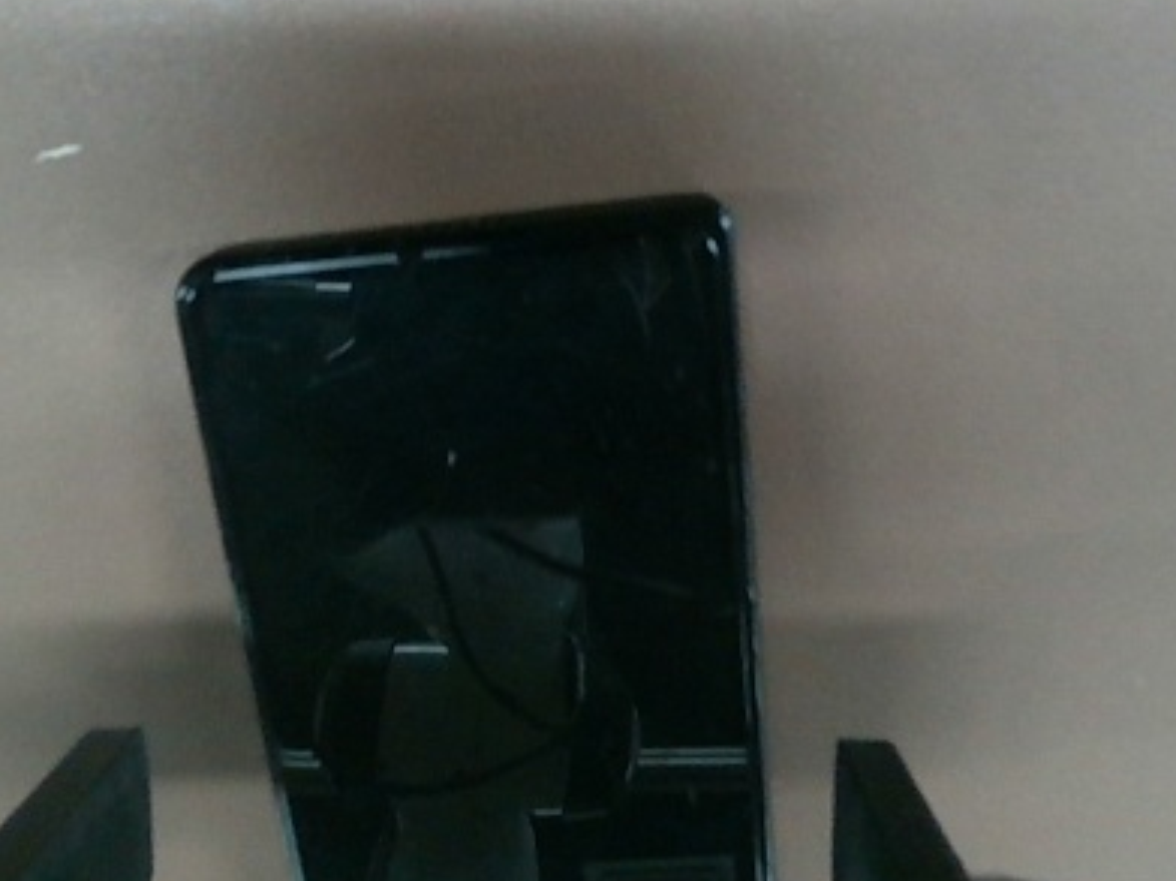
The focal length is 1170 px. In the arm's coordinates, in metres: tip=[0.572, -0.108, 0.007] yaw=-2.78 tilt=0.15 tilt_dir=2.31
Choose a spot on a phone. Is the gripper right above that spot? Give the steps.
Phone: pixel (473, 434)
Spot straight below the gripper: (502, 764)
Gap right in the picture ≈ -0.002 m
Gap up in the picture ≈ 0.050 m
Picture right, in the arm's axes = (cos(yaw), sin(yaw)) = (cos(-2.78), sin(-2.78)) = (-0.935, -0.354)
Picture up, in the arm's axes = (-sin(yaw), cos(yaw)) = (0.354, -0.935)
Move = gap right * picture right + gap up * picture up = -0.002 * (-0.935, -0.354) + 0.050 * (0.354, -0.935) = (0.020, -0.046) m
Target = tip + move = (0.572, -0.108) + (0.020, -0.046) = (0.592, -0.154) m
Distance to move = sqrt(0.020^2 + (-0.046)^2) = 0.050 m
Lined up (within 0.02 m)? 0.050 >= 0.02, so no
